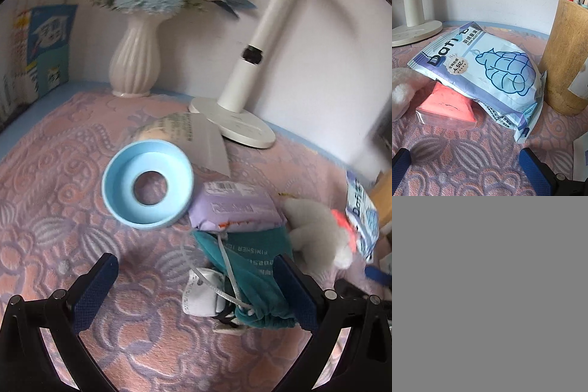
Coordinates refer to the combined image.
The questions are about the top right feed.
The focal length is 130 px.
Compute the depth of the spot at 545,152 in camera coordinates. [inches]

4.6 in

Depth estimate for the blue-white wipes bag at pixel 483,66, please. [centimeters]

10.6 cm

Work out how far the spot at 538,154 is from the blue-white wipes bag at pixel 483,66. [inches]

3.8 in

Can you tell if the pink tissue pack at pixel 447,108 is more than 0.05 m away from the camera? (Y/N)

Y

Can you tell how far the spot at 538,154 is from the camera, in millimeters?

114 mm

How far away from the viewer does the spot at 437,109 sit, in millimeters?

107 mm

